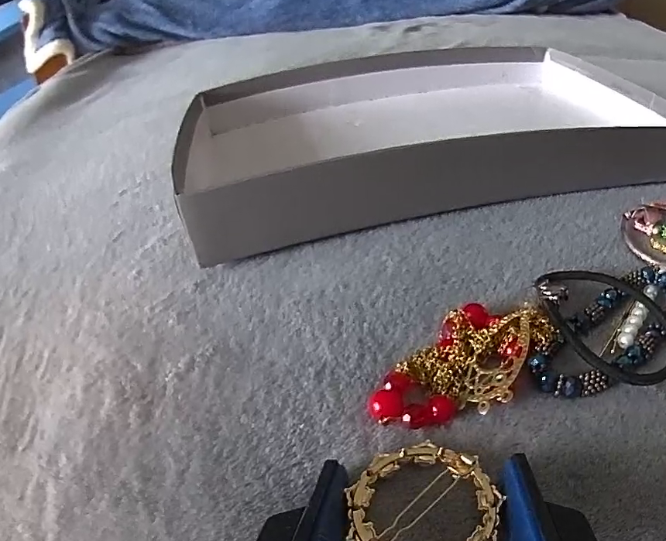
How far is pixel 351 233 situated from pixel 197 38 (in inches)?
35.36

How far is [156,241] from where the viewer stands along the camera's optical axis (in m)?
0.237

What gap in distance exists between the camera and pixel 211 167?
293 mm

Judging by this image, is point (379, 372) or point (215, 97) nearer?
point (379, 372)

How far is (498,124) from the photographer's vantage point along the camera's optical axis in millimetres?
299

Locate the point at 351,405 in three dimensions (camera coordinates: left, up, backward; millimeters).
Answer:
(-5, -40, -137)

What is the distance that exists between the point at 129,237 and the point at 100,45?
86.7cm

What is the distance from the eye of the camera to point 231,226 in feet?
0.631

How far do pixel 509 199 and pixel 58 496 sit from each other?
8.73 inches

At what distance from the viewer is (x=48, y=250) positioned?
0.843ft

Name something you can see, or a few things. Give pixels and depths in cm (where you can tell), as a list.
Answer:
- empty grey box (427, 153): 19.1 cm
- gold ring-shaped hair clip (420, 516)

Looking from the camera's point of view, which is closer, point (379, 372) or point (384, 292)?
point (379, 372)

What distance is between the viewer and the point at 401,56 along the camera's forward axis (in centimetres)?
34.9

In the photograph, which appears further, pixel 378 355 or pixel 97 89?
pixel 97 89

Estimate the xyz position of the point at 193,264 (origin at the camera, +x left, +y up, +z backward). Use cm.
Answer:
(6.4, 0.4, -21.3)

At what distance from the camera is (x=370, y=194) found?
0.198m

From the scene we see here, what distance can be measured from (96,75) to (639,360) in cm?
87.7

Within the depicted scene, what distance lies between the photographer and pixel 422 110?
0.330 m
